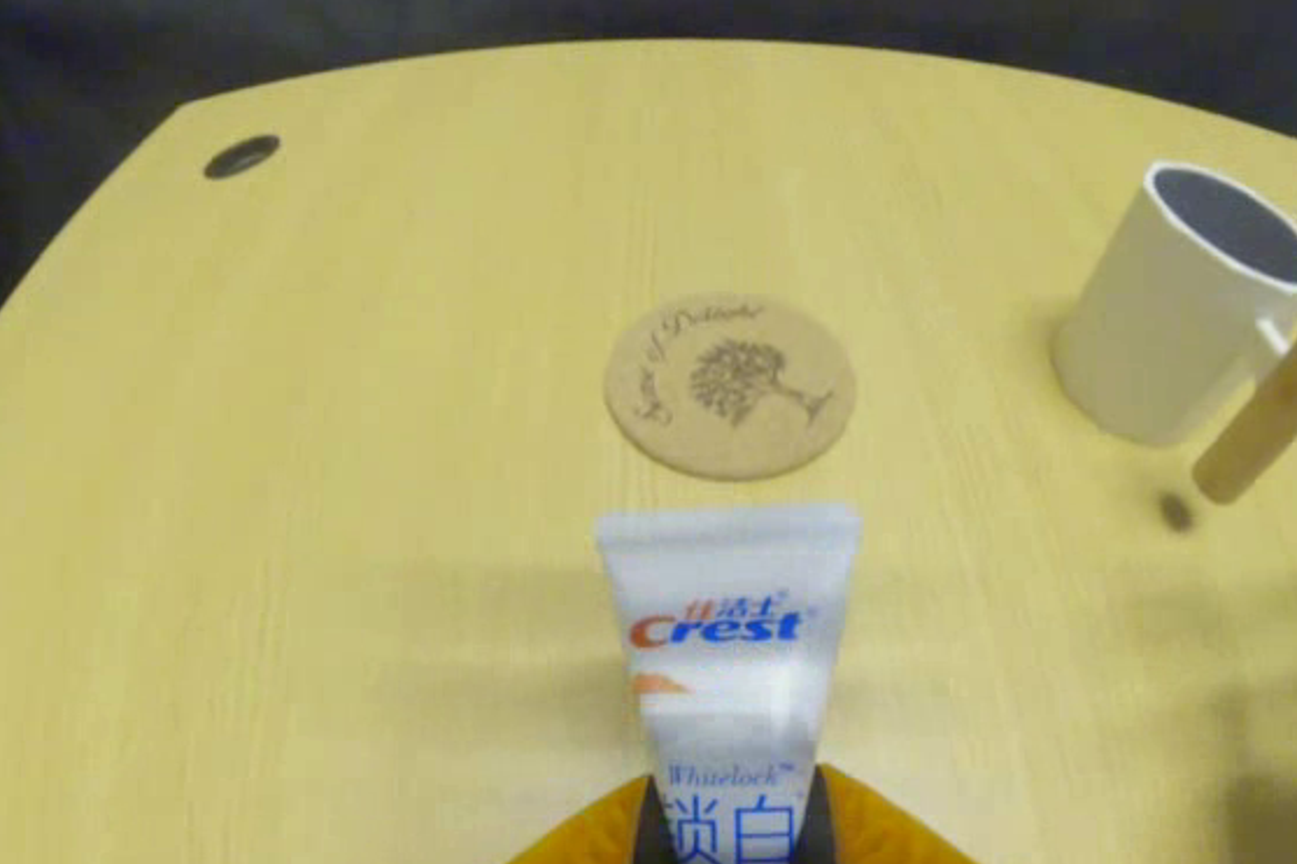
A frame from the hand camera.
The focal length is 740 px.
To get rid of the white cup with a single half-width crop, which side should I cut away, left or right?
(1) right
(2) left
1
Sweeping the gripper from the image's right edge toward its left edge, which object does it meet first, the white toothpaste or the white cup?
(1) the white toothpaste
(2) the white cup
2
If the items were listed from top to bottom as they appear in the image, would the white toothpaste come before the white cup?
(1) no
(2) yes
1
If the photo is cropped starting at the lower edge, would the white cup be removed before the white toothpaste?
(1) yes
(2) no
2
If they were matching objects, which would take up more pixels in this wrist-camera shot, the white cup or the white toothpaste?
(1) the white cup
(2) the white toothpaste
2
